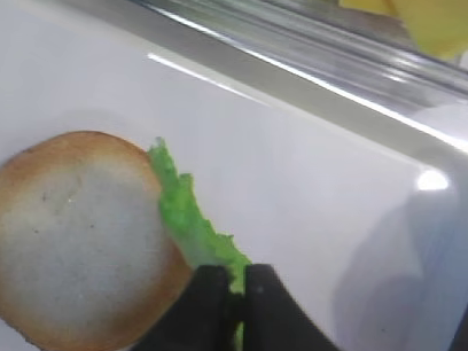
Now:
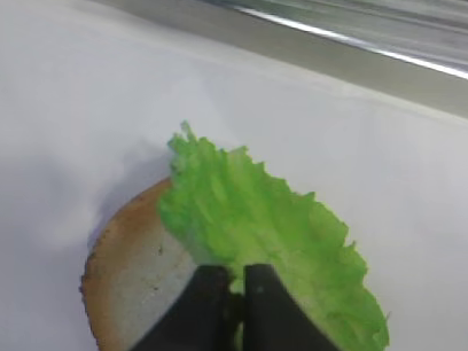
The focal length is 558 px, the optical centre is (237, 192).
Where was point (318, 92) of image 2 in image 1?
[196, 79]
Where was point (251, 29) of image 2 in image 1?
[143, 18]
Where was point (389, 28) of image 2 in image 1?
[254, 32]
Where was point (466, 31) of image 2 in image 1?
[311, 42]
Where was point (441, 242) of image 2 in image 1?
[285, 212]
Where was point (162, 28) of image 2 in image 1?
[64, 7]
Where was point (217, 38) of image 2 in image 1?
[113, 22]
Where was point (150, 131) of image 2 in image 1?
[46, 97]
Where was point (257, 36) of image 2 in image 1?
[148, 25]
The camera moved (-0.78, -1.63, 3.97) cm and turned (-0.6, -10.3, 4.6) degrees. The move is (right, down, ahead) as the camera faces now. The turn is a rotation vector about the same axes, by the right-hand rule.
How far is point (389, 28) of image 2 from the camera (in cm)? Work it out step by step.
Same point in image 1: (254, 32)
Lens distortion: small
Corrected for the turn = (254, 32) rotated by (0.6, 10.3, -4.6) degrees = (343, 17)
Parallax in x = 343 - 389 = -46 px
Pixels from centre = 343 - 237 = 106 px
Depth = (focal length · move right - pixels from centre · move ahead) / parallax = (558 · (-0.78) - 106 · 3.97) / (-46) = (-435.24 - 420.82) / (-46) = -856.06 / (-46) = 18.6 cm
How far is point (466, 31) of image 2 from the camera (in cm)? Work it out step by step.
Same point in image 1: (311, 42)
Lens distortion: small
Corrected for the turn = (311, 42) rotated by (0.6, 10.3, -4.6) degrees = (404, 20)
Parallax in x = 404 - 466 = -62 px
Pixels from centre = 404 - 237 = 167 px
Depth = (focal length · move right - pixels from centre · move ahead) / parallax = (558 · (-0.78) - 167 · 3.97) / (-62) = (-435.24 - 662.99) / (-62) = -1098.23 / (-62) = 17.7 cm
